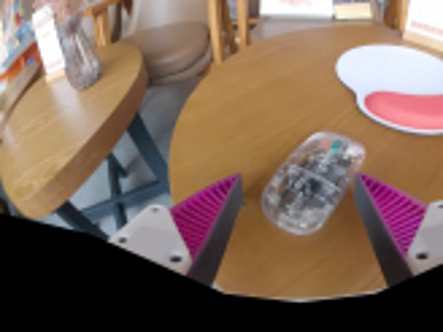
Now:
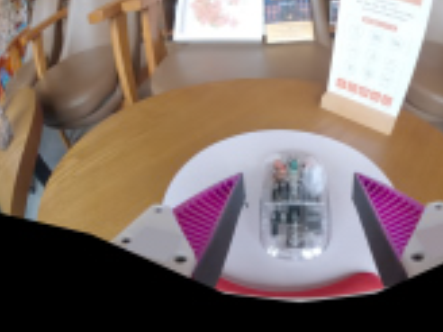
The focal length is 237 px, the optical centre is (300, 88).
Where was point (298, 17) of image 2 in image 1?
[359, 0]
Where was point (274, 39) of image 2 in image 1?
[341, 16]
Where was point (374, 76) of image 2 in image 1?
[432, 18]
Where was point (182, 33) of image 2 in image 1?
[267, 9]
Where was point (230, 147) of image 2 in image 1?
[362, 50]
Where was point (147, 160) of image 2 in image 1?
[309, 57]
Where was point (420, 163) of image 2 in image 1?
out of view
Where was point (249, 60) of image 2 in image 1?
[329, 28]
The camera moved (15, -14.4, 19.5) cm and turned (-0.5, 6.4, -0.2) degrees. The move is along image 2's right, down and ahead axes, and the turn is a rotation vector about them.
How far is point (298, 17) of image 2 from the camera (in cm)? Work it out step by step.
Same point in image 1: (359, 0)
Lens distortion: too large to triangulate
Depth by eye: about 75.4 cm
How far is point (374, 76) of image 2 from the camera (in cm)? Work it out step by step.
Same point in image 1: (432, 18)
Lens distortion: too large to triangulate
Depth by eye: about 28.5 cm
